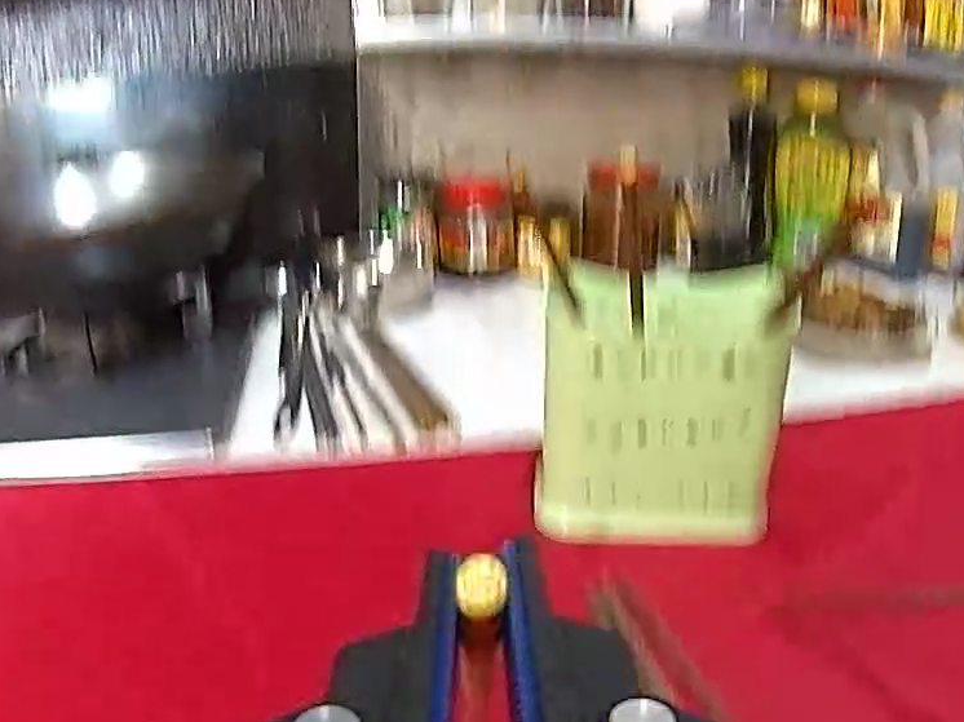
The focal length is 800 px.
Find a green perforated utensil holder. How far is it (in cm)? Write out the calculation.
Location: (663, 422)
Edge pixels: (545, 398), (782, 410)
Apparent size = sqrt((782 - 545)**2 + (410 - 398)**2) = 237 px
Actual size ~ 13.4 cm
Distance = focal length * actual size / apparent size = 800 * 13.4 / 237 = 45.2 cm
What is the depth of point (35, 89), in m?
0.783
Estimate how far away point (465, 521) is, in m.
0.470
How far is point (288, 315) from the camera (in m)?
0.786
